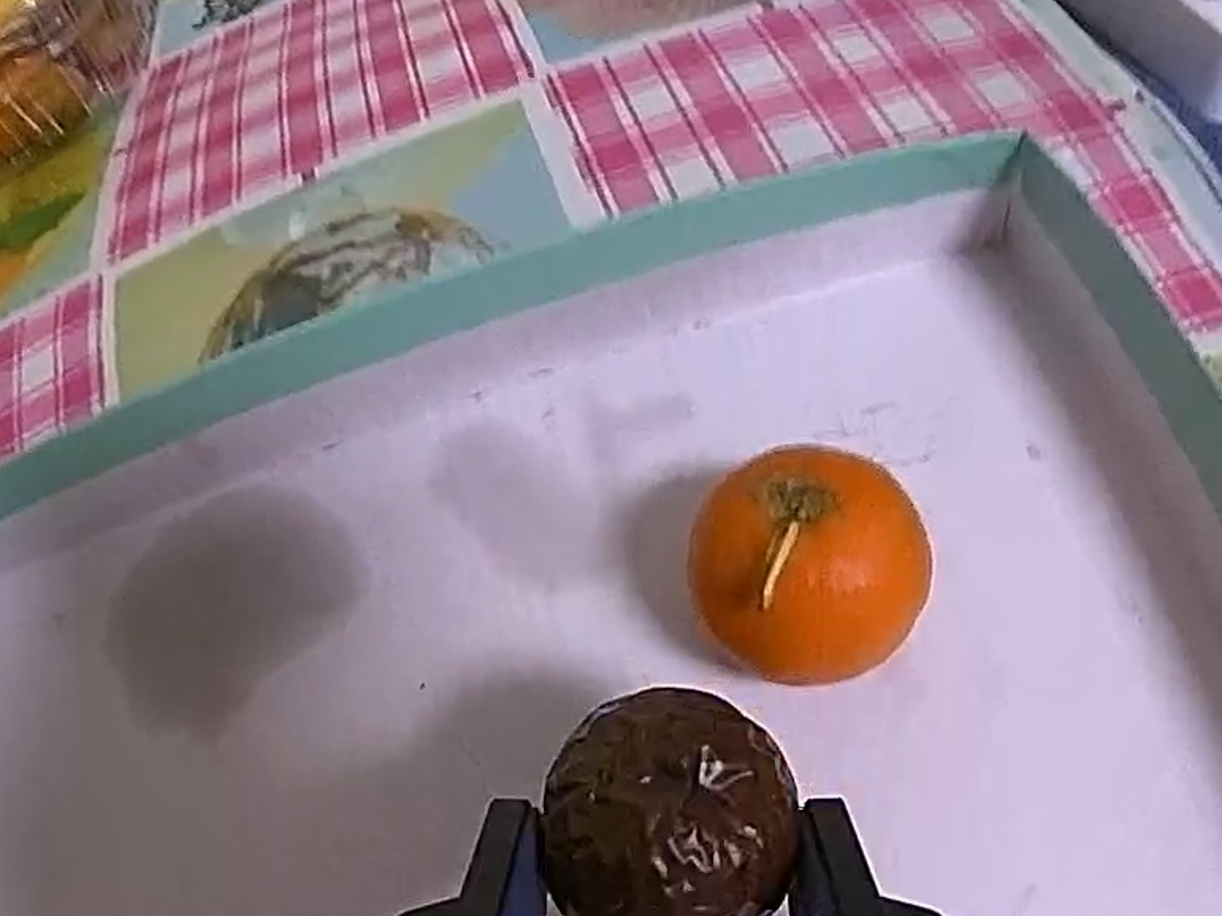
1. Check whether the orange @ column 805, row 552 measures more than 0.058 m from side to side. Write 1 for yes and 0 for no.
0
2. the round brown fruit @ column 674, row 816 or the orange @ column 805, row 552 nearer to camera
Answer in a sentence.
Between the round brown fruit @ column 674, row 816 and the orange @ column 805, row 552, the lens is nearest to the round brown fruit.
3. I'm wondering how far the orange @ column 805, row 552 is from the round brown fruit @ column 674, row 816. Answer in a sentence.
The segment joining the round brown fruit @ column 674, row 816 and the orange @ column 805, row 552 has a length of 45 mm.
